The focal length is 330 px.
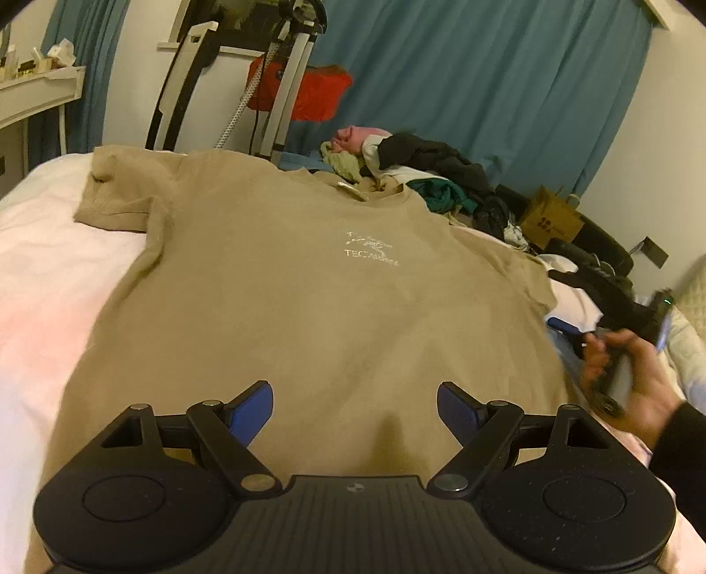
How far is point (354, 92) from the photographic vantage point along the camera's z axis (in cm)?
119.2

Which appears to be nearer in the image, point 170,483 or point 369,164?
point 170,483

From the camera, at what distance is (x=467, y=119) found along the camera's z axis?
1.314m

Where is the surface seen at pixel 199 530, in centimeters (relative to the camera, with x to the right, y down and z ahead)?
(-2.8, 3.9, 4.4)

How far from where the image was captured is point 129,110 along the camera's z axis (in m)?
1.079

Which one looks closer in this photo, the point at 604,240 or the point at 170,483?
the point at 170,483

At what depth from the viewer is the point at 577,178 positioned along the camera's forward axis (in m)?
1.577

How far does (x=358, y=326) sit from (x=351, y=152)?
107.7cm

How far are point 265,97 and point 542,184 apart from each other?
5.062 feet

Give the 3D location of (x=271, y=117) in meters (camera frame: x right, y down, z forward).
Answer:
(-0.246, -0.546, 0.797)

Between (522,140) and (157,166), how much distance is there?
5.279 feet

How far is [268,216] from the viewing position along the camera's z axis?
1.106 feet

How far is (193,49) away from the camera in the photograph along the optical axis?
663mm

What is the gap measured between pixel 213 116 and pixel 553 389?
156.9 cm

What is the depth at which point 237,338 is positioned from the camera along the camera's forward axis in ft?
0.689

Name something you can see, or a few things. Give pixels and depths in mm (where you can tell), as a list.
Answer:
- cardboard box (551, 217): 1415 mm
- tan T-shirt (308, 300): 257 mm
- red bag (304, 87): 887 mm
- white shelf (35, 93)
- bed (39, 273)

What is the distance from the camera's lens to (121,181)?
0.278 metres

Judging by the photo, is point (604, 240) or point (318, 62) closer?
point (318, 62)
